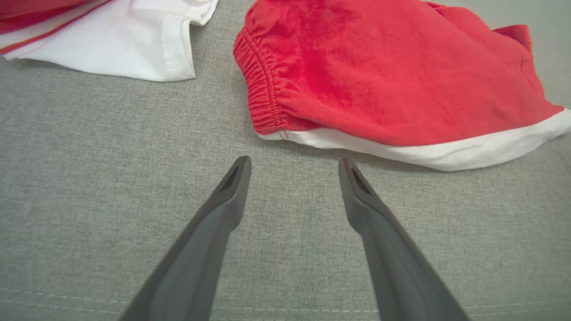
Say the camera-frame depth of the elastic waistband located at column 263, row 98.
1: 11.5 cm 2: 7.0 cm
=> 1: 11.5 cm
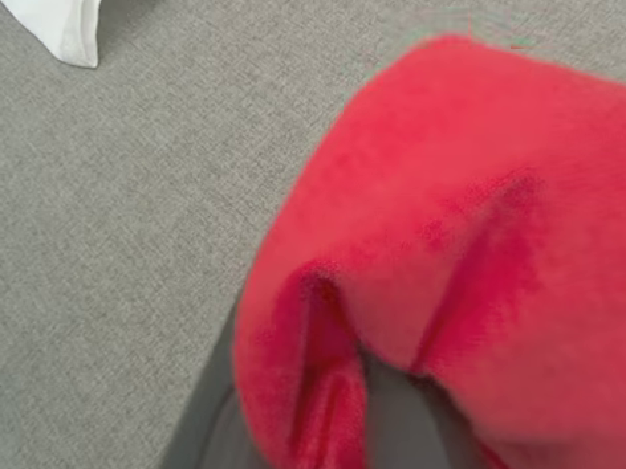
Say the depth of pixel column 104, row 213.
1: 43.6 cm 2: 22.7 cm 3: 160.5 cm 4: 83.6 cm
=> 2: 22.7 cm
